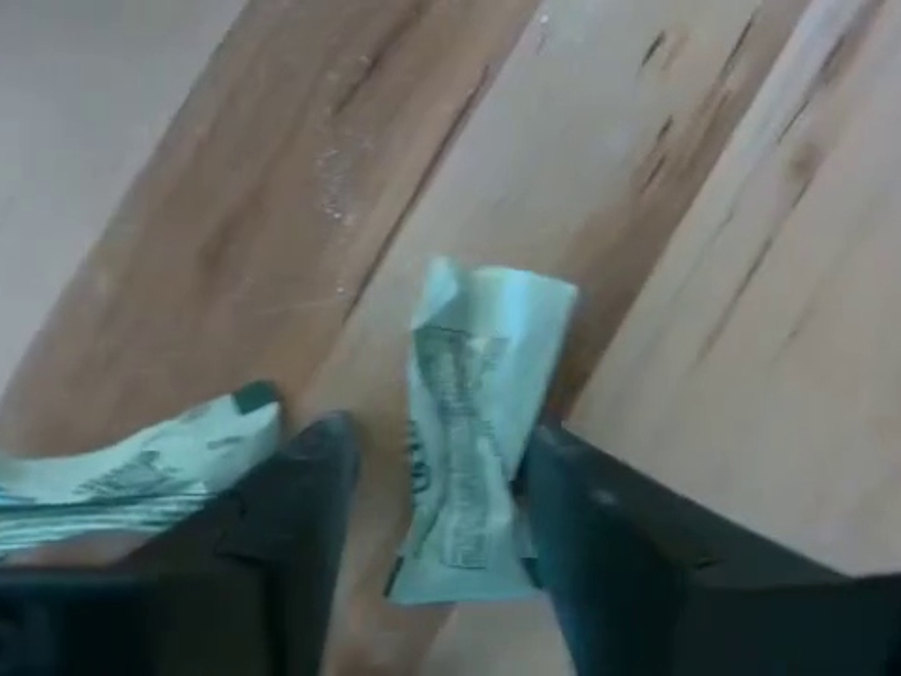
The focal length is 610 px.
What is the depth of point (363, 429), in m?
0.089
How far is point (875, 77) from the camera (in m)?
0.090
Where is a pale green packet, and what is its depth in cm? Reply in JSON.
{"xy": [490, 316], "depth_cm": 8.6}
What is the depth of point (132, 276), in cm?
8.4
